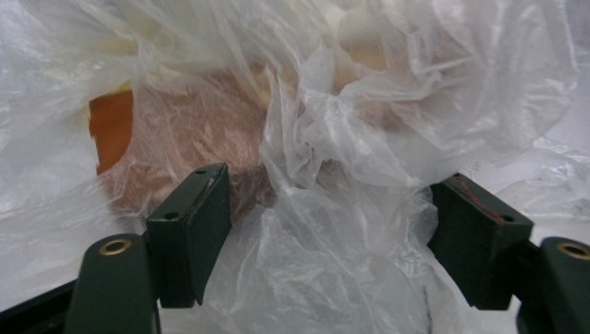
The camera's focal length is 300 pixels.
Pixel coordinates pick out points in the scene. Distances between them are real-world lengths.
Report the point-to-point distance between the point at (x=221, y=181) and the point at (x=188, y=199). 22 mm.
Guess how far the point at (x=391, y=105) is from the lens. 98 mm.
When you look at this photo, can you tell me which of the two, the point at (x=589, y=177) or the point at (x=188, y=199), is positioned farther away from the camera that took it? The point at (x=589, y=177).
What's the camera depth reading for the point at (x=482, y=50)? 89 mm.
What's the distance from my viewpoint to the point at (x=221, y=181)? 104 mm.
